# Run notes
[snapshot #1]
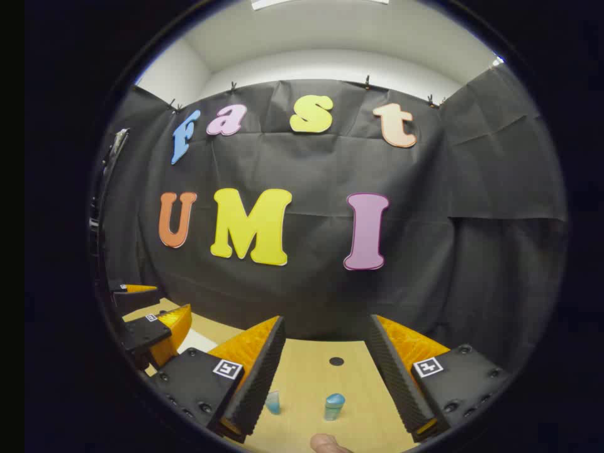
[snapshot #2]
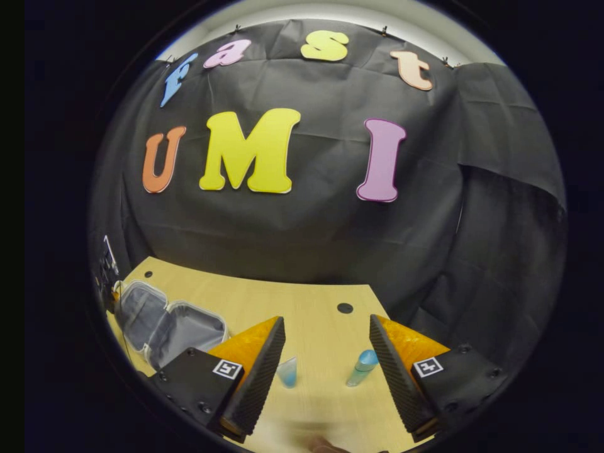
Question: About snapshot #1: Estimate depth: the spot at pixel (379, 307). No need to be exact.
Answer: Roughly 27in.

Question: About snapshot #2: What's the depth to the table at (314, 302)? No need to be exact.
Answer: I'd estimate 25in.

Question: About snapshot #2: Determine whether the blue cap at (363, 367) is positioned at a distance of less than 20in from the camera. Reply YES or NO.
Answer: YES

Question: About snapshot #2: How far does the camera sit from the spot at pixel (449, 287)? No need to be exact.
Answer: 28in.

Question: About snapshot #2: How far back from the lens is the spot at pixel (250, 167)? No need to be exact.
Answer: Somewhere near 24in.

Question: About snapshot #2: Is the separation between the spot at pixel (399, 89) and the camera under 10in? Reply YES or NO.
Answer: NO

